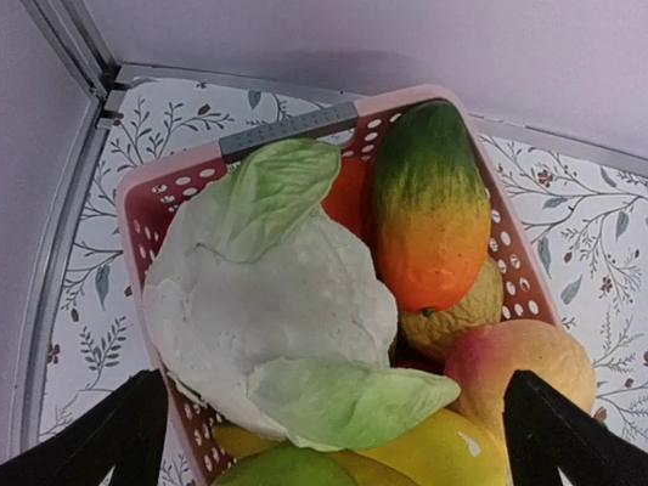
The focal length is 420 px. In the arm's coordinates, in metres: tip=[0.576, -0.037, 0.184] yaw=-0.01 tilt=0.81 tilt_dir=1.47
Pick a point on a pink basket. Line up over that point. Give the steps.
Pink basket: at (152, 191)
Going straight down, the gripper lands at: (326, 384)
Offset right in the image ~ -0.094 m
Offset up in the image ~ 0.092 m
Image right, in the arm's axes = (cos(yaw), sin(yaw)) = (cos(-0.01), sin(-0.01)) = (1.000, -0.010)
Image up, in the arm's axes = (-sin(yaw), cos(yaw)) = (0.010, 1.000)
Move = offset right * image right + offset up * image up = -0.094 * (1.000, -0.010) + 0.092 * (0.010, 1.000) = (-0.093, 0.093) m
Target = tip + move = (0.576, -0.037) + (-0.093, 0.093) = (0.483, 0.056) m
Length of the move = sqrt((-0.093)**2 + 0.093**2) = 0.132 m
Lined up already (within 0.02 m)? 0.132 >= 0.02, so no
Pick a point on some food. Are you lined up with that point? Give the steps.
Food: at (430, 203)
Going straight down, the gripper lands at: (326, 384)
Offset right in the image ~ 0.051 m
Offset up in the image ~ 0.076 m
Image right, in the arm's axes = (cos(yaw), sin(yaw)) = (cos(-0.01), sin(-0.01)) = (1.000, -0.010)
Image up, in the arm's axes = (-sin(yaw), cos(yaw)) = (0.010, 1.000)
Move = offset right * image right + offset up * image up = 0.051 * (1.000, -0.010) + 0.076 * (0.010, 1.000) = (0.052, 0.075) m
Target = tip + move = (0.576, -0.037) + (0.052, 0.075) = (0.628, 0.038) m
Length of the move = sqrt(0.052**2 + 0.075**2) = 0.091 m
Lined up (within 0.02 m)? 0.091 >= 0.02, so no
